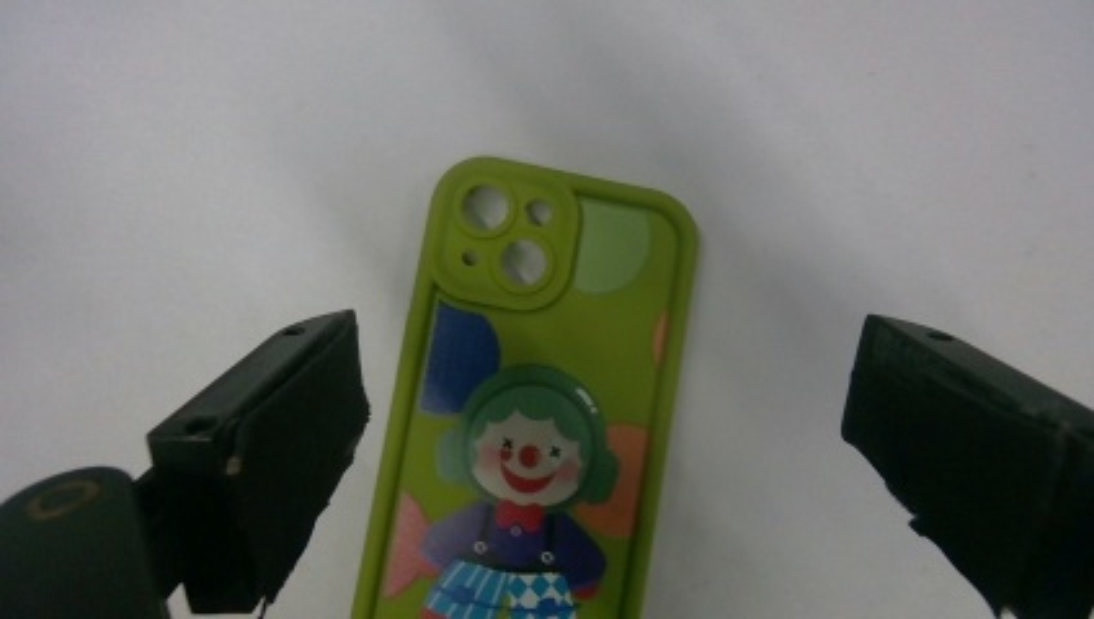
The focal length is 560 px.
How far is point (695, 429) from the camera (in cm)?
16.7
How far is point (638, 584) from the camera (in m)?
0.150
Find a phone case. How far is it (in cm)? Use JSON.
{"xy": [517, 488], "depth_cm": 14.9}
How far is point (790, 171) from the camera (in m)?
0.173
